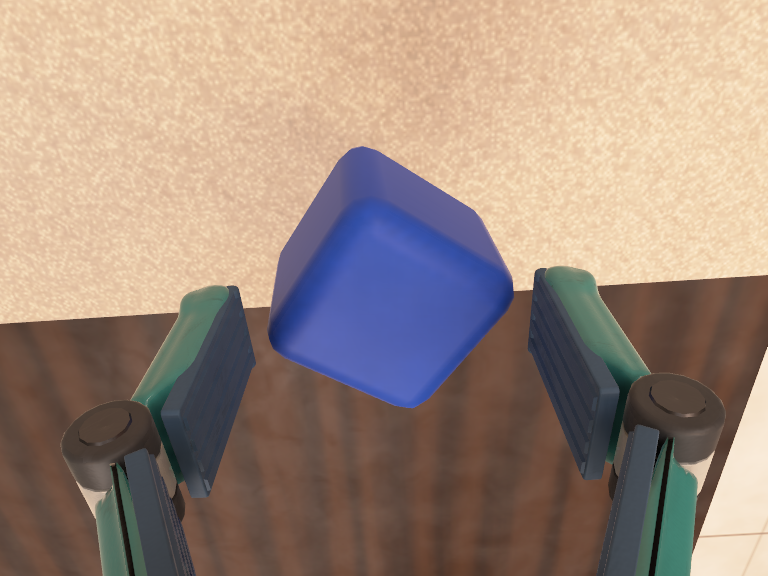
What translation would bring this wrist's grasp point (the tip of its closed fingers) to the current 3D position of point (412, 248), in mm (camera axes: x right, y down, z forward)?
(5, -21, -9)

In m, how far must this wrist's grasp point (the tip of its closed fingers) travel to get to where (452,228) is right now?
0.031

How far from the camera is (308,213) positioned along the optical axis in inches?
6.29

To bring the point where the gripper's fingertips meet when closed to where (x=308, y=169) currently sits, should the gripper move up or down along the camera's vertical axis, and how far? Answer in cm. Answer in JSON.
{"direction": "up", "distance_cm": 6.0}

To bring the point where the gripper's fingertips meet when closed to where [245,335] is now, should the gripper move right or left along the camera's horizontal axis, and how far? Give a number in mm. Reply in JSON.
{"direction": "left", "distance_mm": 36}

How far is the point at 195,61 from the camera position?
0.205 meters

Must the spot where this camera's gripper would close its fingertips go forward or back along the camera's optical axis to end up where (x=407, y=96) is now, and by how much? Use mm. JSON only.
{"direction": "forward", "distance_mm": 77}

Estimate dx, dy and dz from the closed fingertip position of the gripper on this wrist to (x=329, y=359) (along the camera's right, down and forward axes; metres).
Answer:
(-0.015, 0.006, 0.004)

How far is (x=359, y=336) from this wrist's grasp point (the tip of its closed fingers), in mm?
7

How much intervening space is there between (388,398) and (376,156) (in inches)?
2.56

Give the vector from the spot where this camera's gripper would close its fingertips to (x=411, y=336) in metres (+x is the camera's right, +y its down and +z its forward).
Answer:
(0.006, 0.000, 0.003)

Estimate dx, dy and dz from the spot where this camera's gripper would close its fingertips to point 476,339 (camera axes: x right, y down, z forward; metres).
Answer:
(0.022, 0.001, 0.006)

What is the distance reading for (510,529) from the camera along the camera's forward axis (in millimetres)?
476

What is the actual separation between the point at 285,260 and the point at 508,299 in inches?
2.46

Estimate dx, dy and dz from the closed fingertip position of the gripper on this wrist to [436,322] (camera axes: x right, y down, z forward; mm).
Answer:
(12, -3, 1)

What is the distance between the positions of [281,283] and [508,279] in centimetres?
5.8

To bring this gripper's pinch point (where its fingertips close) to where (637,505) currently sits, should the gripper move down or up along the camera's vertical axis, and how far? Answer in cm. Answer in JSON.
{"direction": "down", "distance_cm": 1.9}

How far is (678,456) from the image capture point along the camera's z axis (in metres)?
0.092

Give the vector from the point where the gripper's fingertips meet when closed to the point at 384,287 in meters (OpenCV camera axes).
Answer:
(-0.001, -0.012, -0.006)

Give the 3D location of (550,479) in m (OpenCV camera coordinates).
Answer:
(0.131, 0.151, 0.444)
